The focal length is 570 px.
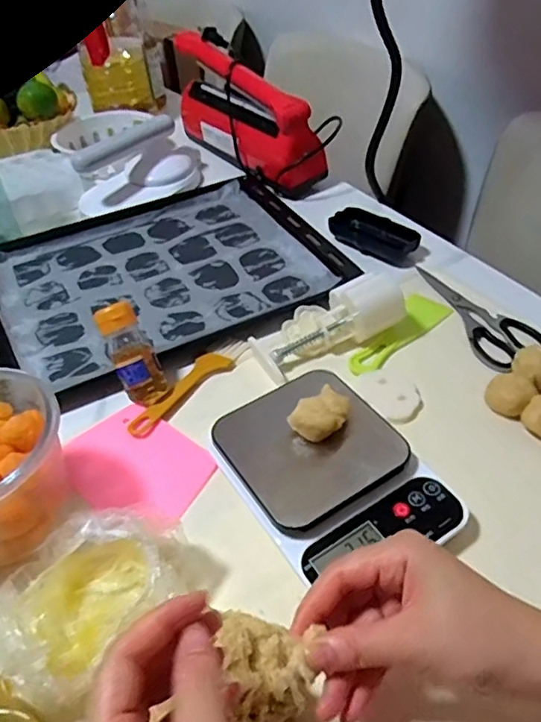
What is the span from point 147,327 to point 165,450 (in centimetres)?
17.2

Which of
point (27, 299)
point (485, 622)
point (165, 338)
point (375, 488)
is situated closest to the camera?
point (485, 622)

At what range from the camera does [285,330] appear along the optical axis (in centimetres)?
57.1

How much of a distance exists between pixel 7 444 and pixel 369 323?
12.94 inches

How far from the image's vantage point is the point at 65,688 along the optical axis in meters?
0.330

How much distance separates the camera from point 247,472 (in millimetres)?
431

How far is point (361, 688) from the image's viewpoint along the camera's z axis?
31.0 centimetres

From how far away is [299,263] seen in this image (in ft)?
2.191

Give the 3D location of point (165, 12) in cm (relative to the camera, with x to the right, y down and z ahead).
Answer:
(-23.4, -77.3, 127.4)

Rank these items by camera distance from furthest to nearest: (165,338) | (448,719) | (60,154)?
(60,154), (165,338), (448,719)

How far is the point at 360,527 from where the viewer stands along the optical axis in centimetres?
40.9

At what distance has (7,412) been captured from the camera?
427mm

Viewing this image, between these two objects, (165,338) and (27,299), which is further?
(27,299)

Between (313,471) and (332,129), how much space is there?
51.8 centimetres

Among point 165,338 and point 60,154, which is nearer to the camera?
point 165,338

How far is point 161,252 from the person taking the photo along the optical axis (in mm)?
715

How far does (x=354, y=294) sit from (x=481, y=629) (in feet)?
1.057

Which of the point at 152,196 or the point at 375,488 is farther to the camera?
the point at 152,196

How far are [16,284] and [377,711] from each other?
57.8 centimetres

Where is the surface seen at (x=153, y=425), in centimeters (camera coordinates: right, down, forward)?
(-10.4, 5.7, 50.7)

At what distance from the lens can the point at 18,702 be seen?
322mm

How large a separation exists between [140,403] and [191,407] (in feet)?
0.153

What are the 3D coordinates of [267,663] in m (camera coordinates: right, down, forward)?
(-0.002, 0.174, 0.331)
